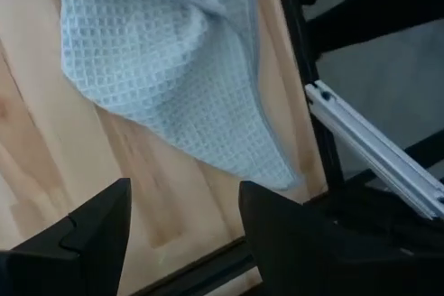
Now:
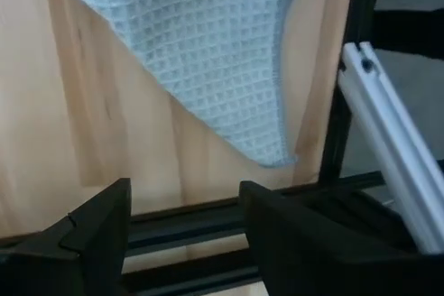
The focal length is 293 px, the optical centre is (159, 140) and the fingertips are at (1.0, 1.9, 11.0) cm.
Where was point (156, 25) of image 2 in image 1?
[177, 119]
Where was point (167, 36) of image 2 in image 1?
[185, 123]
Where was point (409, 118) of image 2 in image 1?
[369, 123]
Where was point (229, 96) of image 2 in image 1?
[238, 148]
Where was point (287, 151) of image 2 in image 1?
[294, 173]
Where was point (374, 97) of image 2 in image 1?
[340, 116]
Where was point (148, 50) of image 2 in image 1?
[176, 135]
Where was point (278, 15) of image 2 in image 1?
[252, 85]
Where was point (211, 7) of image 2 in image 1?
[208, 96]
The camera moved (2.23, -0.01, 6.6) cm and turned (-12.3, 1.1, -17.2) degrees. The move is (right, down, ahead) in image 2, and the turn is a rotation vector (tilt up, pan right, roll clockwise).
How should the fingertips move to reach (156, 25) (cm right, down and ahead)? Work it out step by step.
In image 1: (177, 119)
Lens distortion: small
With the camera's turn undone = (177, 119) rotated by (12.3, -1.1, 17.2) degrees = (187, 61)
Disparity in y = 61 - 25 = 36 px
Pixels from centre = 61 - 140 = -79 px
Depth = (focal length * move down - pixels from centre * move ahead) / disparity = (293 * (-0.01) - (-79) * 6.6) / 36 = (-2.93 - (-521.4)) / 36 = 518.47 / 36 = 14.4 cm
Right of the camera = (x - centre x) * depth / focal length = (156 - 159) * 14.4 / 293 = -0.1 cm
Down from the camera = (y - centre y) * depth / focal length = (25 - 140) * 14.4 / 293 = -5.7 cm
From the fingertips = (right, down, depth) - fingertips = (-0.1, -5.7, 14.4) - (1.0, 1.9, 11.0) = (-1.1, -7.6, 3.4) cm
Is that point where the fingertips would close? no
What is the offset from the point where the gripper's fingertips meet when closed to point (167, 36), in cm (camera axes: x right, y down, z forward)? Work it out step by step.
In image 1: (185, 123)
Lens distortion: small
With the camera's turn undone = (185, 123) rotated by (12.3, -1.1, 17.2) degrees = (194, 67)
Disparity in y = 67 - 36 = 31 px
Pixels from centre = 67 - 140 = -73 px
Depth = (focal length * move down - pixels from centre * move ahead) / disparity = (293 * (-0.01) - (-73) * 6.6) / 31 = (-2.93 - (-481.8)) / 31 = 478.87 / 31 = 15.4 cm
Right of the camera = (x - centre x) * depth / focal length = (167 - 159) * 15.4 / 293 = 0.4 cm
Down from the camera = (y - centre y) * depth / focal length = (36 - 140) * 15.4 / 293 = -5.5 cm
From the fingertips = (right, down, depth) - fingertips = (0.4, -5.5, 15.4) - (1.0, 1.9, 11.0) = (-0.6, -7.4, 4.4) cm
Is that point where the fingertips would close? no
